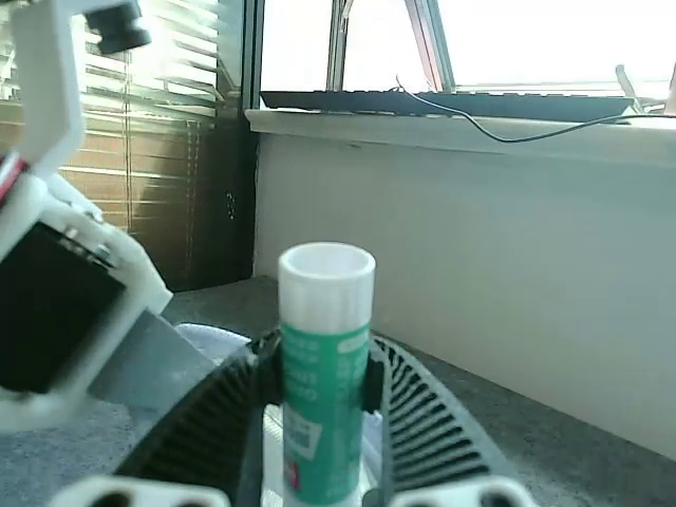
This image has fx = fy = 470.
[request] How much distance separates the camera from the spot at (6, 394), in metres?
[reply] 0.108 m
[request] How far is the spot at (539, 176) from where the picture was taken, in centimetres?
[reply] 44.5 cm
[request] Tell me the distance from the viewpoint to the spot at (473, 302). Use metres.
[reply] 0.512 m
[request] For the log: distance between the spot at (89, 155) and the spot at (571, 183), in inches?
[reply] 22.7 in
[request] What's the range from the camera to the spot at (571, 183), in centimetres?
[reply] 42.6 cm
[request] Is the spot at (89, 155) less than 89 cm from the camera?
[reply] yep
